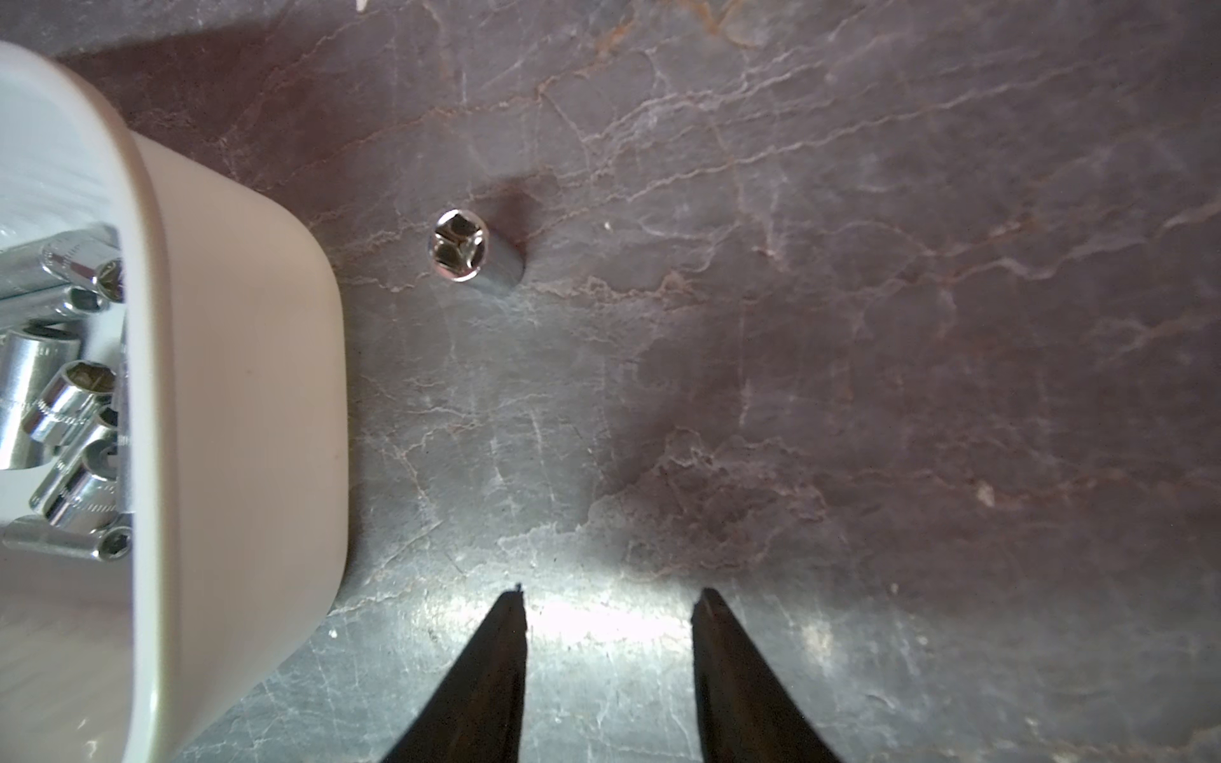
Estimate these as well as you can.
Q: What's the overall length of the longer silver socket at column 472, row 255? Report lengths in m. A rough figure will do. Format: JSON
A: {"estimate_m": 0.03}
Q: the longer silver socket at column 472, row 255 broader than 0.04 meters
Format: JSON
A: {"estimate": false}
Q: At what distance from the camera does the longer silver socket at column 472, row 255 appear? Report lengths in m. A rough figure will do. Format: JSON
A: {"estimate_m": 0.11}
